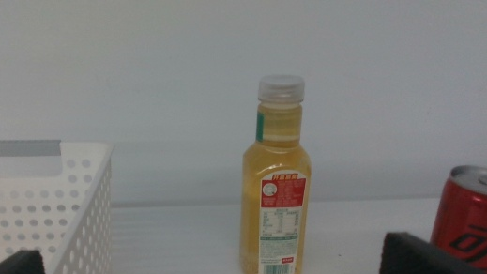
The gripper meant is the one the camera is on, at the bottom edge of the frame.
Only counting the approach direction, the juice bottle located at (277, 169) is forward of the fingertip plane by 0.255 m.
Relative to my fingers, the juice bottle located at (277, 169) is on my right.
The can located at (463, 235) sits 0.271 m from the gripper's fingertips.
